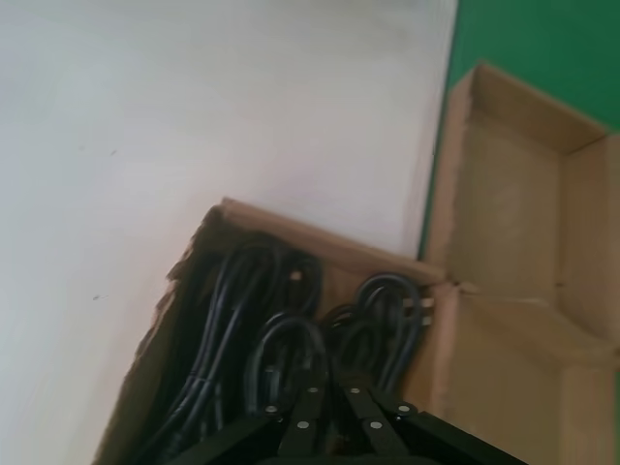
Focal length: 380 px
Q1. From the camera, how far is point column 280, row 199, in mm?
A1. Estimated at 322 millimetres.

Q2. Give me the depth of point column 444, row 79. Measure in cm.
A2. Close to 43.8 centimetres.

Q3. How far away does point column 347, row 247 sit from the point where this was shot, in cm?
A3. Around 27.3 centimetres.

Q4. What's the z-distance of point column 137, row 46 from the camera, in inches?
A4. It's 12.5 inches away.

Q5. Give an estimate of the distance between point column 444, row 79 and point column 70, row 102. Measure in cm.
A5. Around 37.9 centimetres, point to point.

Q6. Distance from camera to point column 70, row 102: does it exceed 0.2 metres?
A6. Yes.

